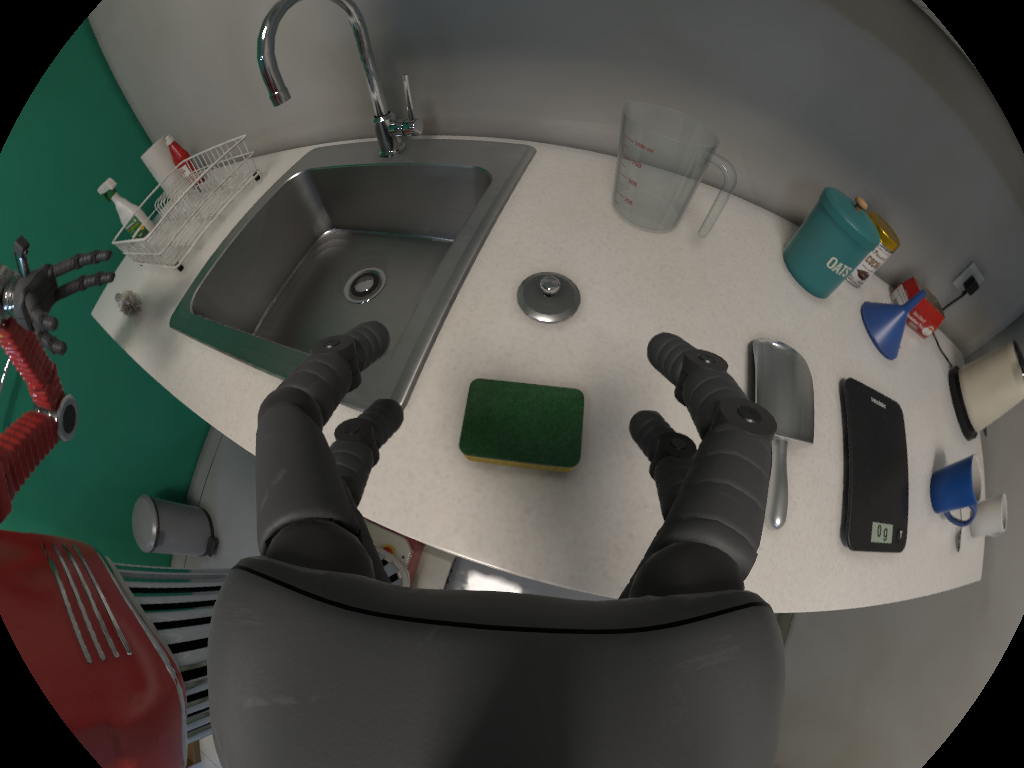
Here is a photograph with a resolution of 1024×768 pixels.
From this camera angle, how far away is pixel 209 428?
4.081 ft

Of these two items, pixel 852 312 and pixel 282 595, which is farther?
pixel 852 312

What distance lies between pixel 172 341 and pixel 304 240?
1.236 feet

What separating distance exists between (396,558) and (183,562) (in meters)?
1.420

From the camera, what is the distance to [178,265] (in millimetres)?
407

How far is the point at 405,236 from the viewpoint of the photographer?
63.4 centimetres

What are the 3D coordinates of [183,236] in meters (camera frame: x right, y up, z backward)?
(-0.739, 0.332, -0.450)

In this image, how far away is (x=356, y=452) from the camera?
0.113 m

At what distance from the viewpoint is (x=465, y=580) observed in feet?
3.337

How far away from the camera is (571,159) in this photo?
1.535 ft

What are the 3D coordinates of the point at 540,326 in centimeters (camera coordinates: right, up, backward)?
(2.9, 5.8, -33.5)

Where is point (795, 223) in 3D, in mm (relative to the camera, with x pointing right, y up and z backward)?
(528, 299, -423)

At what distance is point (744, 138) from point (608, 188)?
25.9cm

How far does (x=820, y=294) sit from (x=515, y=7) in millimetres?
617

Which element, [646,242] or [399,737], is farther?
[646,242]

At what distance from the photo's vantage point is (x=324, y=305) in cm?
57.2

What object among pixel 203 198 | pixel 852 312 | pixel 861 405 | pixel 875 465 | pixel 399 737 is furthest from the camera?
pixel 203 198

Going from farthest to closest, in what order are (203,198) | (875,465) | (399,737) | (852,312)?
(203,198), (852,312), (875,465), (399,737)

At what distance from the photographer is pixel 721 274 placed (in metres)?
0.364

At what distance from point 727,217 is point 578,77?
32.0 cm

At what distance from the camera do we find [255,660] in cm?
2.0

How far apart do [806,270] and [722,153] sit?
9.17 inches

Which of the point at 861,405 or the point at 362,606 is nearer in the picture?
the point at 362,606
